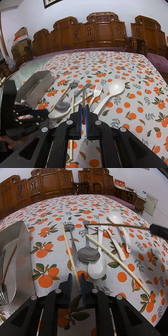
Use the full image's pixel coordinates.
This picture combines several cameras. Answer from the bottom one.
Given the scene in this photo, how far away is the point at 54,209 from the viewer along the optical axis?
0.308 metres

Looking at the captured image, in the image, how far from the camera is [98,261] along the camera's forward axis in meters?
0.144

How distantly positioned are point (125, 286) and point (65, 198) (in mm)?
569

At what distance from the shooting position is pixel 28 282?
0.304 ft

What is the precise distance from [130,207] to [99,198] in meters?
0.679

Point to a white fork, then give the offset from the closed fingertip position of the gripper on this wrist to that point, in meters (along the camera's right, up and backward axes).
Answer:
[110,235], offset (0.080, 0.084, -0.065)

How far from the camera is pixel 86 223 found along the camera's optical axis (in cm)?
23.0

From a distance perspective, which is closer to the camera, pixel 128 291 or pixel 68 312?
pixel 68 312

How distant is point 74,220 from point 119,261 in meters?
0.180

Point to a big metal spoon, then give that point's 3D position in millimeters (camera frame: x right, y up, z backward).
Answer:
(88,253), at (8, -3, -142)

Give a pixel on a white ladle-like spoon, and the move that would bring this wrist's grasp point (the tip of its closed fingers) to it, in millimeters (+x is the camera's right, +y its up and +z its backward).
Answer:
[114, 217], offset (121, 159, -115)

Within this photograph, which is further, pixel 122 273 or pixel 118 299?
pixel 122 273

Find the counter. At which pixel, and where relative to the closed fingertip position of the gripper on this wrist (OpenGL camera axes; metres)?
[53, 210], offset (-0.116, 0.224, -0.169)

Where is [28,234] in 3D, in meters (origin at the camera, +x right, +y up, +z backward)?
(-0.151, 0.051, -0.176)

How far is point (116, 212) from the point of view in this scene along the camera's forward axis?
25.0 cm

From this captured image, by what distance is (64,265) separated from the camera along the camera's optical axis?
140mm

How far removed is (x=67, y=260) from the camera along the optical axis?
0.149 meters

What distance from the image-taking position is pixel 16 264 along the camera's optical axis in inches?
2.96

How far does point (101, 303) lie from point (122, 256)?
0.388 feet

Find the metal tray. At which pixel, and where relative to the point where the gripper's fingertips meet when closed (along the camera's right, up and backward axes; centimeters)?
[25,258], offset (-9.2, 3.0, 1.5)

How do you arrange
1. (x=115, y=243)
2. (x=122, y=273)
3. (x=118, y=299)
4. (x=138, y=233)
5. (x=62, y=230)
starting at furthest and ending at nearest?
(x=138, y=233) → (x=62, y=230) → (x=115, y=243) → (x=122, y=273) → (x=118, y=299)

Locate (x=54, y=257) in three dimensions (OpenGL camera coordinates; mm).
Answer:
(-57, -11, -150)
